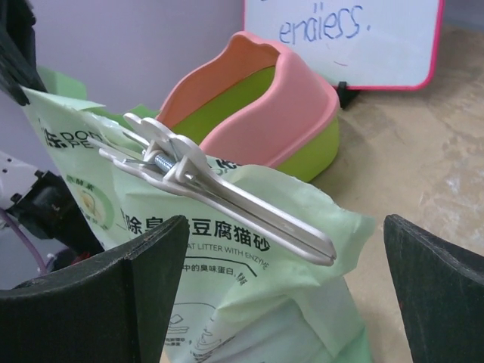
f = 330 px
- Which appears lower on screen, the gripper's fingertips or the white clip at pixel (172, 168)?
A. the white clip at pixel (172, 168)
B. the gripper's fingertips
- B
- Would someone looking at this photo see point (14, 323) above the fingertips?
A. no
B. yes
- A
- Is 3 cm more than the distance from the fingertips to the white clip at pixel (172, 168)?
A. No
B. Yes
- A
